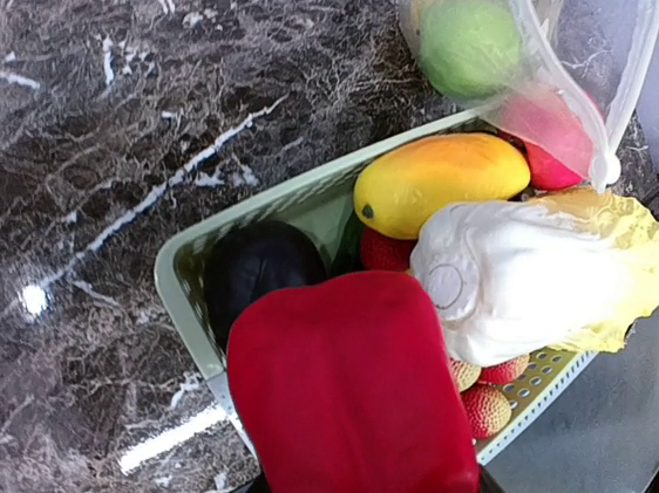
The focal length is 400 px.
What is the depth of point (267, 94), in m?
0.269
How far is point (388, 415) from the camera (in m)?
0.085
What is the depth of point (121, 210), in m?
0.225
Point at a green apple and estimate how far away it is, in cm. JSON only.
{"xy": [470, 36], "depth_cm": 22.0}
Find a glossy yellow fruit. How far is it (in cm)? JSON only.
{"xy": [434, 171], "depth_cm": 20.3}
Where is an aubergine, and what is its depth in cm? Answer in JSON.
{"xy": [262, 258], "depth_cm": 19.3}
